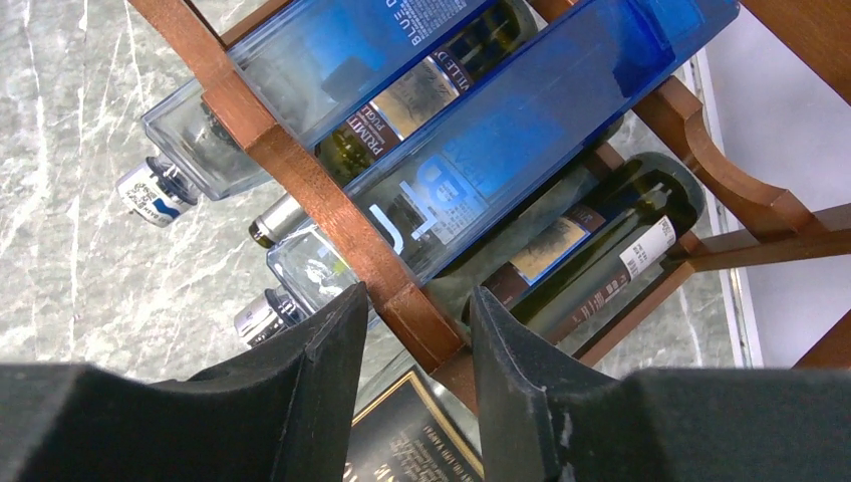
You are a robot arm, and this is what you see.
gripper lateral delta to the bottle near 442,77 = Right by 1cm
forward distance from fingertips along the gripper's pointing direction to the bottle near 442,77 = 23cm
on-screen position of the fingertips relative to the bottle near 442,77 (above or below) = Below
